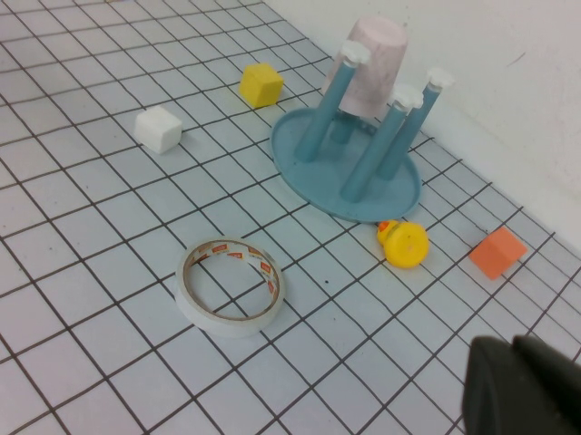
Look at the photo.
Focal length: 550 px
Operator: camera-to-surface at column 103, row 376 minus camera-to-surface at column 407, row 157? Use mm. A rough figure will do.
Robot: -285 mm
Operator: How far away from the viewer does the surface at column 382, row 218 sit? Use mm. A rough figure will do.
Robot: 591 mm
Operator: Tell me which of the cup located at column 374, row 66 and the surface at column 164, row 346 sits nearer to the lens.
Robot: the surface at column 164, row 346
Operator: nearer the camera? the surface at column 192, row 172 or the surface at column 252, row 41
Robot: the surface at column 192, row 172
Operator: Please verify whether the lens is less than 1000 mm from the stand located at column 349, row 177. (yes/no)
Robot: yes
